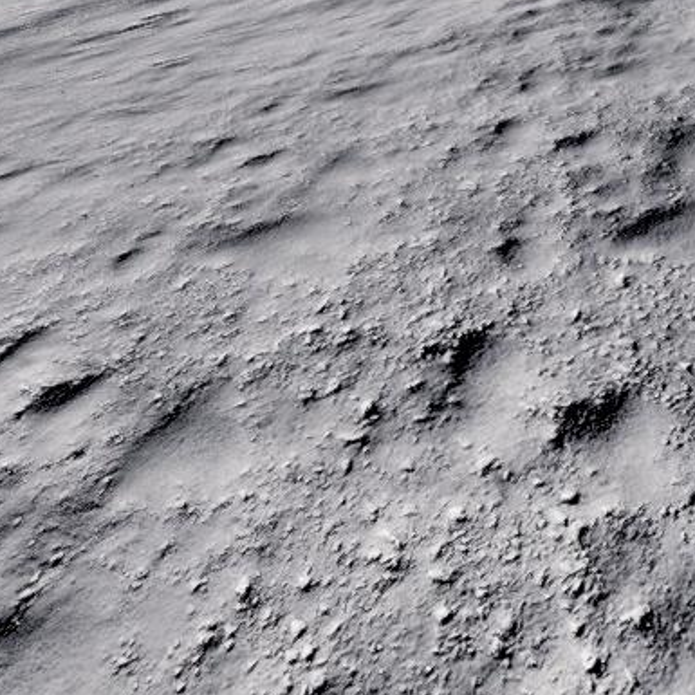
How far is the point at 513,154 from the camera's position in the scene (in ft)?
21.3

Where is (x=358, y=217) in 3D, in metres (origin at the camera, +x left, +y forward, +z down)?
(-0.13, 6.18, -1.43)

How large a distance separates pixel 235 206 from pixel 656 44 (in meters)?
7.01

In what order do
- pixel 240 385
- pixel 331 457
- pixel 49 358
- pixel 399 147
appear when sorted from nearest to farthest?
pixel 331 457 < pixel 240 385 < pixel 49 358 < pixel 399 147

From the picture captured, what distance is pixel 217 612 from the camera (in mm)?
3436

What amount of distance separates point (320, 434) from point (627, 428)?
203cm

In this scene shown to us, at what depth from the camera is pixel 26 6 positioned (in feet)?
77.2

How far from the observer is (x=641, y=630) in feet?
9.15

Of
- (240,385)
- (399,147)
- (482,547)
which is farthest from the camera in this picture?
(399,147)

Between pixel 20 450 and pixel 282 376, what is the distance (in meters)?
1.95

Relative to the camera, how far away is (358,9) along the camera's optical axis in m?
13.4

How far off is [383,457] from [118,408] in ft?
7.25

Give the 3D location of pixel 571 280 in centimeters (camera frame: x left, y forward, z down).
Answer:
(-190, 466, -57)

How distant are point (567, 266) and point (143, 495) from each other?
12.1 feet

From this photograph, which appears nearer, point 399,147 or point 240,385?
point 240,385

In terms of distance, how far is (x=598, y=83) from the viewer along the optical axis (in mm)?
7436

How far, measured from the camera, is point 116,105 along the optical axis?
11.1 m

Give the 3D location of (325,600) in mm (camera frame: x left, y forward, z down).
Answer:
(87, 3308, 1308)

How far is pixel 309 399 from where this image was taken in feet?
14.4

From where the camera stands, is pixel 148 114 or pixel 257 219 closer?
pixel 257 219

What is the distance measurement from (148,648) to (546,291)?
3.55 m

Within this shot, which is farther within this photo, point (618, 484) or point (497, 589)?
point (618, 484)

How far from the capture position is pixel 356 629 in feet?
10.3
